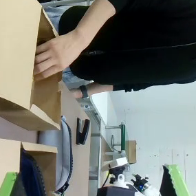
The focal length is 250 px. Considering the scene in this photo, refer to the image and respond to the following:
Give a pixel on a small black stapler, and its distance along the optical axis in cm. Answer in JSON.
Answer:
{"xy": [82, 131], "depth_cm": 112.7}

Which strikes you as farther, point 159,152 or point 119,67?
point 159,152

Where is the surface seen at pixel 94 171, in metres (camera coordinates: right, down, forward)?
(-0.027, 0.615, 2.046)

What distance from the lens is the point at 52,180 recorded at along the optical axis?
0.571 metres

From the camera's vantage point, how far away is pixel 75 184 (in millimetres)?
995

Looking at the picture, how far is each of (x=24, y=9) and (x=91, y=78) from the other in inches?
20.98

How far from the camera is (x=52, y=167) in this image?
0.580 meters

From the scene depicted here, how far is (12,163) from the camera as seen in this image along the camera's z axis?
38.5cm

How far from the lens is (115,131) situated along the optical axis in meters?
2.424

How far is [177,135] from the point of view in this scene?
3.560m

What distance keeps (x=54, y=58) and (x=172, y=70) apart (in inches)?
18.29

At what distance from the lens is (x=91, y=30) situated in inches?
24.33

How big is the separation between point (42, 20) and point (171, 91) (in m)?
3.091

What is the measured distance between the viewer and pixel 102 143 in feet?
7.119

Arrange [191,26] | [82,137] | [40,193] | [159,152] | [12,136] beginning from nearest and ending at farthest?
[40,193]
[12,136]
[191,26]
[82,137]
[159,152]

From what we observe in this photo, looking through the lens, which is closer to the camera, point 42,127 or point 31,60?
point 31,60

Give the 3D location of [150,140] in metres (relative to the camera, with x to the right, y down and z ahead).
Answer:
(0.786, 0.626, 3.596)

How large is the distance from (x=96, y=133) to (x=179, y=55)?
142.6cm
